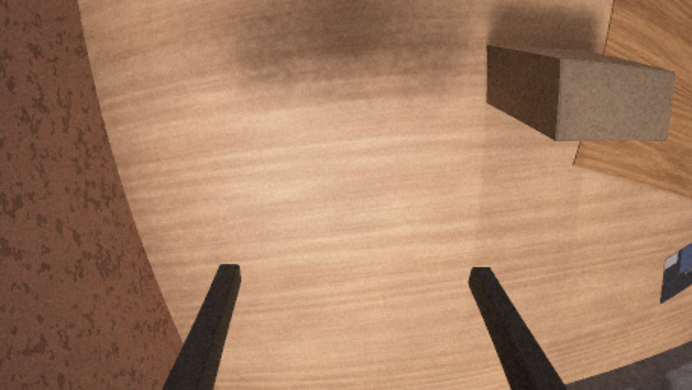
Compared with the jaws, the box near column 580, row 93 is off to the right.
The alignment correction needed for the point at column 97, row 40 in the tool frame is 12.8 centimetres to the left and 7.0 centimetres up.
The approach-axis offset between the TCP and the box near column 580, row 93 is 3.6 centimetres.
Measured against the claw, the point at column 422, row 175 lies right.
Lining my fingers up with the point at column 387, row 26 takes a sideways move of 2.0 centimetres to the right.
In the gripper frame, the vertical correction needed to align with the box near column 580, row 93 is 5.1 centimetres up.
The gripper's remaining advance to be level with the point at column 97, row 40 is 10.3 centimetres.
